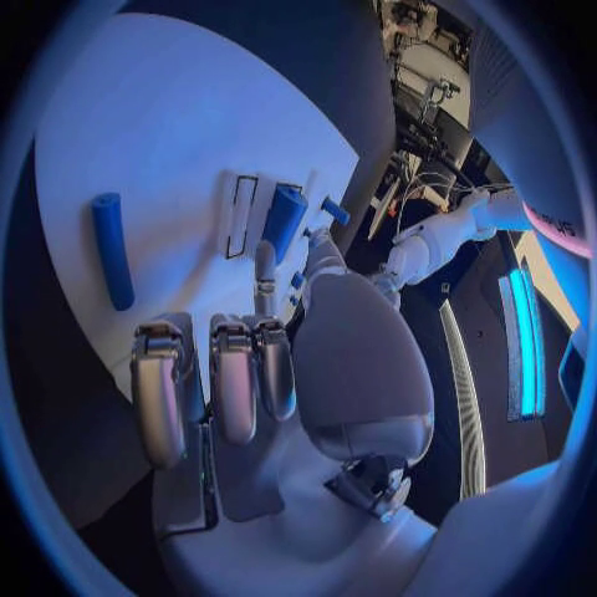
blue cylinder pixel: 284,218
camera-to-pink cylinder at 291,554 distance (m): Can't see any pink cylinder.
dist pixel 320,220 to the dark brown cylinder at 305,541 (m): Not in view.
